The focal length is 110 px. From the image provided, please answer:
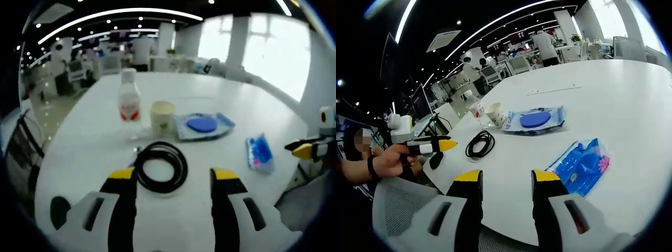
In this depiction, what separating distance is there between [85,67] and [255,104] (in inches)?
126.07

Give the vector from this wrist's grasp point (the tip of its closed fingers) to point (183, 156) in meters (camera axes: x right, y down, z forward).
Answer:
(0.025, 0.018, 0.102)

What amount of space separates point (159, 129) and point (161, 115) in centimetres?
4.8

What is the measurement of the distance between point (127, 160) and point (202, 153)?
0.596 ft

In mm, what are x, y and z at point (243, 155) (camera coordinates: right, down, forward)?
(210, 93, 269)

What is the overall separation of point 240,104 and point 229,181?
2.125 ft

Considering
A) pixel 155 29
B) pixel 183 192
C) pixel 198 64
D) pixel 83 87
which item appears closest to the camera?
pixel 183 192

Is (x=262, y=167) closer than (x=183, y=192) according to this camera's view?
No

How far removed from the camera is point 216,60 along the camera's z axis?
7.504 ft

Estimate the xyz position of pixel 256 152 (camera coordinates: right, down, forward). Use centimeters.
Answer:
(25.7, 8.9, 26.0)

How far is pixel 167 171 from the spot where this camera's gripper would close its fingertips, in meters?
0.108

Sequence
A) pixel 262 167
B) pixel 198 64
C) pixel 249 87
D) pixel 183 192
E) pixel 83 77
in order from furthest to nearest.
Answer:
1. pixel 198 64
2. pixel 83 77
3. pixel 249 87
4. pixel 262 167
5. pixel 183 192

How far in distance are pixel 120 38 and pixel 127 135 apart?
3138 mm

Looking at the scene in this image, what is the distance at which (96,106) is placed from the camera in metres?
0.399

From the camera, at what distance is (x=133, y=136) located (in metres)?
0.292

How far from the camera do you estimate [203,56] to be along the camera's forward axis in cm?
361.0

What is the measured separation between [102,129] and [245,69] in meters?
3.040

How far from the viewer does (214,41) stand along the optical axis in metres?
2.837

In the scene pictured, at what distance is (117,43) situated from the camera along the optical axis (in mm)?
2113

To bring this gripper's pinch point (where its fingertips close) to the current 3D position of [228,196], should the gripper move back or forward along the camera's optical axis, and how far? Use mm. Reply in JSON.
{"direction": "back", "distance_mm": 70}

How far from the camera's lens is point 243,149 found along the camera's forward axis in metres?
0.287

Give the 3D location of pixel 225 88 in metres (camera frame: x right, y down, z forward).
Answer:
(0.442, -0.281, 0.811)

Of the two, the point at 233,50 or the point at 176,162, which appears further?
the point at 233,50

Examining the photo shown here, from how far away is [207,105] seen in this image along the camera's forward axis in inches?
19.60

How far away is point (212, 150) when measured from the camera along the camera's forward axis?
0.280 metres

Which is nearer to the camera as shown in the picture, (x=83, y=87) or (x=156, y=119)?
(x=156, y=119)

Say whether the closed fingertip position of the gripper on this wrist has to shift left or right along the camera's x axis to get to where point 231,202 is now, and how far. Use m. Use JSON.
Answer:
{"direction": "right", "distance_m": 0.039}
